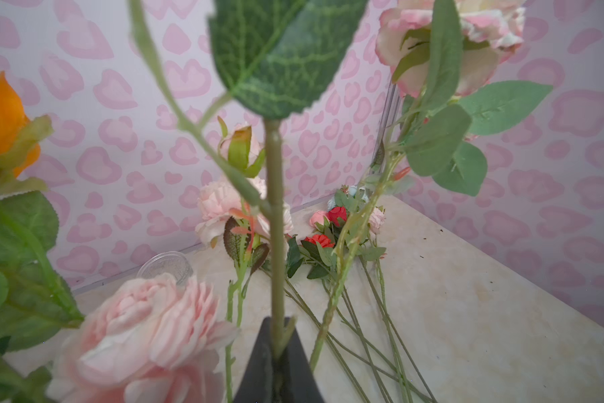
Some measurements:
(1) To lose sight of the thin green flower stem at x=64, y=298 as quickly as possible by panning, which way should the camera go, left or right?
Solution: Right
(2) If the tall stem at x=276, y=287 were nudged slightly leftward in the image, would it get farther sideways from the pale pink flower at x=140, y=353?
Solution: No
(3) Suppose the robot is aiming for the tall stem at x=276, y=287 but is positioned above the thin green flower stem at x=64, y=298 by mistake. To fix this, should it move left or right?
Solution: Right
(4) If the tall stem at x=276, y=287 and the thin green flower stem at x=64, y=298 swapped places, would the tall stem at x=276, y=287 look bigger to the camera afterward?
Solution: No
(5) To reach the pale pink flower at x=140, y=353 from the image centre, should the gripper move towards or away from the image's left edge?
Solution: Towards
